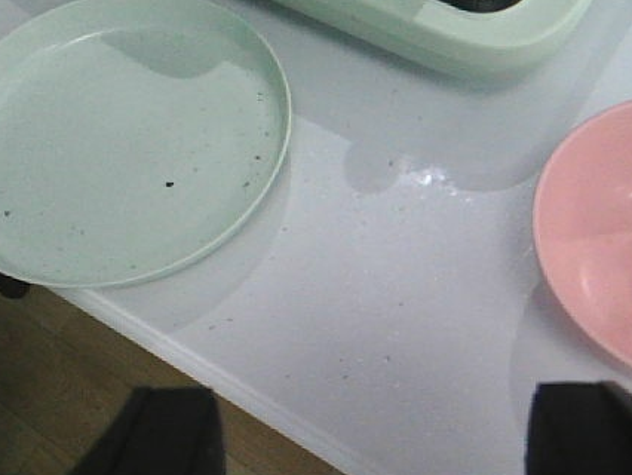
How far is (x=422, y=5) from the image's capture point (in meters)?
0.35

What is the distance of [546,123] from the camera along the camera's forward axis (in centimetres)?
38.8

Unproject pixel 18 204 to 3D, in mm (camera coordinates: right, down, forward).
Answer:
(-153, -17, 389)

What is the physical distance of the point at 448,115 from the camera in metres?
0.40

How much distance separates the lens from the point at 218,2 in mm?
451

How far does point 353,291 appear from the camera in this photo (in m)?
0.35

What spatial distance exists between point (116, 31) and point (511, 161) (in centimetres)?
24.1

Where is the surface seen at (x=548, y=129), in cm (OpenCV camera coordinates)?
(12.4, -5.8, 38.6)

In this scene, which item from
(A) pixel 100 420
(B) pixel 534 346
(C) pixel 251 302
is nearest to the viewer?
(B) pixel 534 346

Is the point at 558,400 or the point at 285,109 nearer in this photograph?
the point at 558,400

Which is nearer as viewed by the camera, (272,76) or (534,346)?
(534,346)

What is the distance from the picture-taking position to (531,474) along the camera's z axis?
4.37 inches

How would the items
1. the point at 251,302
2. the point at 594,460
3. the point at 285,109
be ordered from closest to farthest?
the point at 594,460, the point at 251,302, the point at 285,109

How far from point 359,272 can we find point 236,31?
0.16 meters

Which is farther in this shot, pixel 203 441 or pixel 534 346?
pixel 534 346

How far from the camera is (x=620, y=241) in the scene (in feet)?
1.12

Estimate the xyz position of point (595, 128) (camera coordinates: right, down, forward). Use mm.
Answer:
(123, -48, 316)

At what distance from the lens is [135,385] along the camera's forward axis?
1.19m

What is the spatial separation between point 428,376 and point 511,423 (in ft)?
0.14

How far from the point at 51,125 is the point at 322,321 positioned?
0.19m

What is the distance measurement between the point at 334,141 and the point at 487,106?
8.6 centimetres

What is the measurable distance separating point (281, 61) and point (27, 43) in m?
0.14

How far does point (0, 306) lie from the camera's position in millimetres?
1284
